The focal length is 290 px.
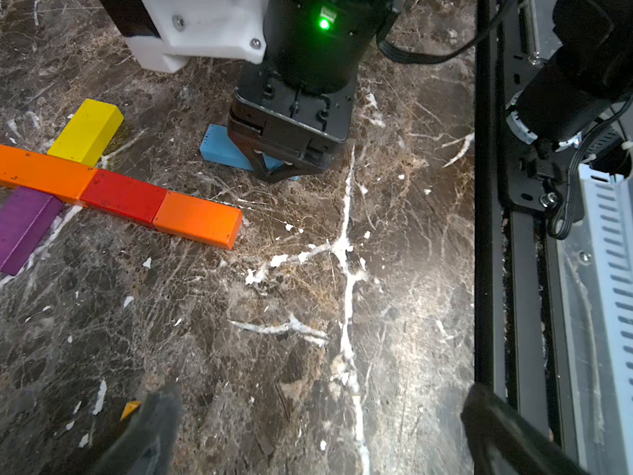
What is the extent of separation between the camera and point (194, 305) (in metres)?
0.21

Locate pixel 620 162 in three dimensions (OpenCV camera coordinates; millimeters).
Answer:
(309, -72, 295)

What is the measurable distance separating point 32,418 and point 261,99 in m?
0.23

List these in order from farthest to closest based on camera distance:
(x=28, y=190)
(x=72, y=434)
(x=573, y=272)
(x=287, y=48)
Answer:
(x=573, y=272)
(x=28, y=190)
(x=72, y=434)
(x=287, y=48)

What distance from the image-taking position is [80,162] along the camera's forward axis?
0.771 ft

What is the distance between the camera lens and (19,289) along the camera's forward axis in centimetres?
20.8

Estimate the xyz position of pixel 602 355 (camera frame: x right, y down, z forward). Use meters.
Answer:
(0.215, 0.083, 0.220)

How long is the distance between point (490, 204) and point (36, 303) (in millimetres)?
372

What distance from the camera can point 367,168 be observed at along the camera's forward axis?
271 mm

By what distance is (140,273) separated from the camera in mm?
219

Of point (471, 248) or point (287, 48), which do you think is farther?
point (471, 248)

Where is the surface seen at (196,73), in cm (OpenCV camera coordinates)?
(-12.5, -16.0, 29.9)

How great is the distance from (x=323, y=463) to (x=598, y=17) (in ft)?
1.07

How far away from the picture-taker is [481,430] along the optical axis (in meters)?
0.09

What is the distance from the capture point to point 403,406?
0.20 metres

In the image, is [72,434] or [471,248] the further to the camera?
[471,248]

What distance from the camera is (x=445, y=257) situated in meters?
0.24

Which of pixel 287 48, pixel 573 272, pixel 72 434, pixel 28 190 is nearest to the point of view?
pixel 287 48

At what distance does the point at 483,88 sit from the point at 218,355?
0.37 meters

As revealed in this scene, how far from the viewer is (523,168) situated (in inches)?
10.79

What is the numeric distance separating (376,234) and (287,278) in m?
0.08

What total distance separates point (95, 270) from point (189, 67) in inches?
8.26

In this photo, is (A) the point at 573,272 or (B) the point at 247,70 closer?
(B) the point at 247,70
